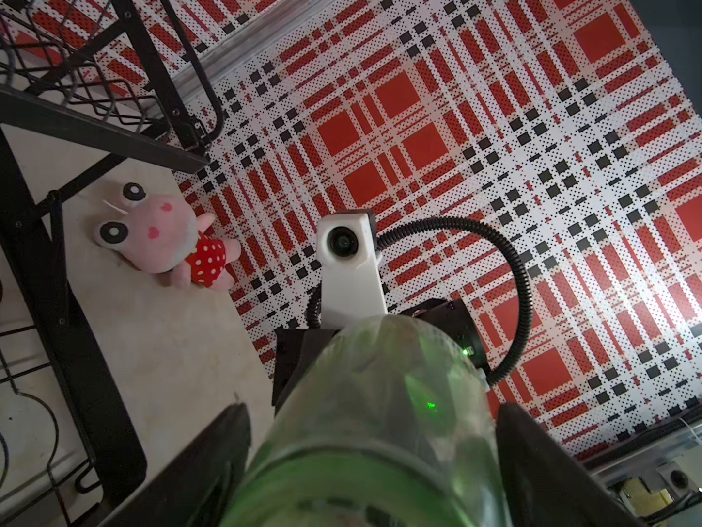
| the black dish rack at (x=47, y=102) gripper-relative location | left 155 mm, up 71 mm and forward 104 mm |
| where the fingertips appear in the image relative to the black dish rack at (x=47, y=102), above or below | below |
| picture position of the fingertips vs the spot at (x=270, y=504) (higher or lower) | higher |
